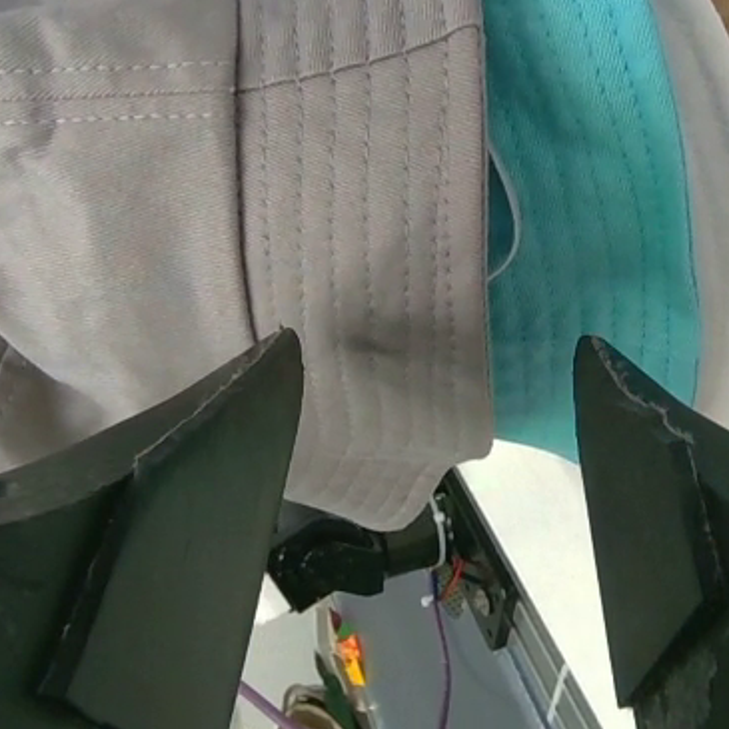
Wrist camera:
Prompt: Suppose a toy car drives from the grey hat straight to the photo's left side. Does it have to cross the middle of the photo?
Response: no

Prompt: Would turning the camera right swing it away from or toward the grey hat?
Response: away from

